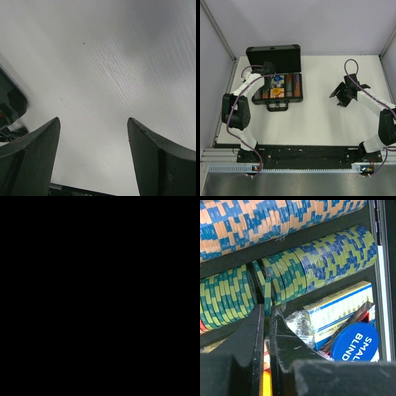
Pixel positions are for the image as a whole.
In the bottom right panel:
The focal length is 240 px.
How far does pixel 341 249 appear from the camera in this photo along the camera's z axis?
7.31 inches

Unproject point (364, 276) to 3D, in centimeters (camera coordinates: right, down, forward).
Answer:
(5.8, -2.0, 21.9)

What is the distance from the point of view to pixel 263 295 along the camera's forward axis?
0.541 ft

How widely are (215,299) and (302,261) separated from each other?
0.225 feet

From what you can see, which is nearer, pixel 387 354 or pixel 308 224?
pixel 308 224

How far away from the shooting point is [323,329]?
21.0cm

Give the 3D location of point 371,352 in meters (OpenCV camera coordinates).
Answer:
(0.066, 0.049, 0.228)

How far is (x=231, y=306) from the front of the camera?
0.525 ft

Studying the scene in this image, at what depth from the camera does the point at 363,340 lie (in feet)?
0.711

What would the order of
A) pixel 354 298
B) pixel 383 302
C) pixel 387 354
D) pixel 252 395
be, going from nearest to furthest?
1. pixel 252 395
2. pixel 354 298
3. pixel 383 302
4. pixel 387 354

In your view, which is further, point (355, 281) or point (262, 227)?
point (355, 281)

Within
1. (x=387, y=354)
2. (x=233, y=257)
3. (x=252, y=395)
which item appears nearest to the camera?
(x=252, y=395)

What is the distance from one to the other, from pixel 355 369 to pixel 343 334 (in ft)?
0.570

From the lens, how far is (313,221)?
17.2 centimetres

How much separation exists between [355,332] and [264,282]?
3.77 inches

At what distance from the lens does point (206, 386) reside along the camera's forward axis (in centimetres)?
3.1

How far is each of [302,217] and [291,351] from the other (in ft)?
0.361

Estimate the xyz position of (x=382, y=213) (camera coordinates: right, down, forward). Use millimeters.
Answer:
(70, -71, 203)

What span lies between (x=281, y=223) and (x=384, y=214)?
0.097 metres

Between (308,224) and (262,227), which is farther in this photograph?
(308,224)

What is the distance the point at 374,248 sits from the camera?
0.648 feet

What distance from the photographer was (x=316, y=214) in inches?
6.58

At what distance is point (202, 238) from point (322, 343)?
13.5 centimetres
